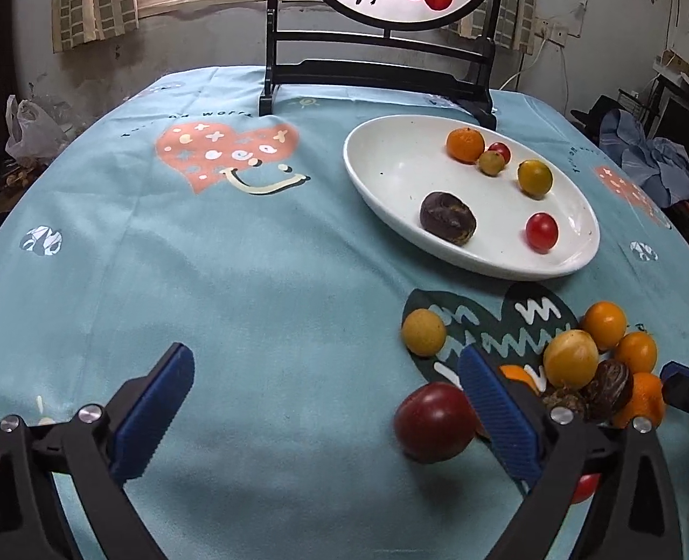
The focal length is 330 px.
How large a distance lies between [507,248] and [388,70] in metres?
0.36

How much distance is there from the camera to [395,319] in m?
0.20

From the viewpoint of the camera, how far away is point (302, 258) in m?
0.22

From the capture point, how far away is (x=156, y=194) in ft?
0.82

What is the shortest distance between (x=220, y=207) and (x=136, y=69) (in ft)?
3.55

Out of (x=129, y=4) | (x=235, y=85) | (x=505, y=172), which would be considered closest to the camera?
(x=505, y=172)

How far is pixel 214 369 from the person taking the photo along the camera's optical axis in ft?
0.54

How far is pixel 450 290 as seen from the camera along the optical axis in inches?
8.60

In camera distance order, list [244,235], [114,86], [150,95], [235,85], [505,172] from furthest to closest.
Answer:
[114,86] > [235,85] > [150,95] > [505,172] > [244,235]

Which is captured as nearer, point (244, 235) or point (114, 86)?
point (244, 235)

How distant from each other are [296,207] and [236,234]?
54 mm

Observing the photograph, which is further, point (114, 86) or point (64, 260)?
point (114, 86)

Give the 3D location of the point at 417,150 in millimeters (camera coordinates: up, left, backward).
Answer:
(142, -82, -341)

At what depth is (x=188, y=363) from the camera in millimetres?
106

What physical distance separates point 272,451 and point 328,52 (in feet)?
3.65

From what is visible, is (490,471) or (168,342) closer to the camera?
(490,471)

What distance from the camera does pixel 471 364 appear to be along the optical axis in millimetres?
108

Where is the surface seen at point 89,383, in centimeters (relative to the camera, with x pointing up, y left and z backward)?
(-6.3, 14.3, -14.1)

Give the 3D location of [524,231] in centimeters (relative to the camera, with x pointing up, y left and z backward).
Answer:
(4.1, -16.5, -26.8)

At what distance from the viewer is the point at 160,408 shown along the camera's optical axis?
0.08 metres

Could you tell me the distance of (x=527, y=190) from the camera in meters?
0.31

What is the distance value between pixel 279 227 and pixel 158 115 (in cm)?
29.4

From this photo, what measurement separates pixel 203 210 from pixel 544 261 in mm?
284
